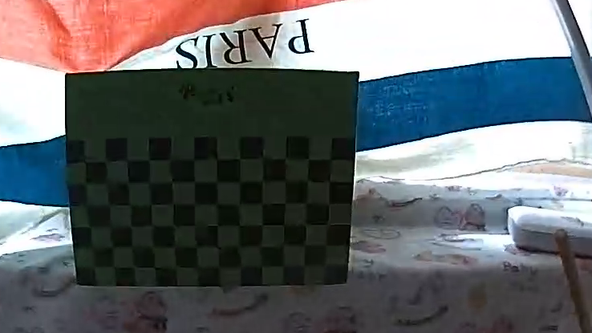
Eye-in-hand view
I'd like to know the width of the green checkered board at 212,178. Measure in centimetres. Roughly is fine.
17 cm
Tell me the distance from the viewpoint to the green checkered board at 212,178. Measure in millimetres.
281 mm
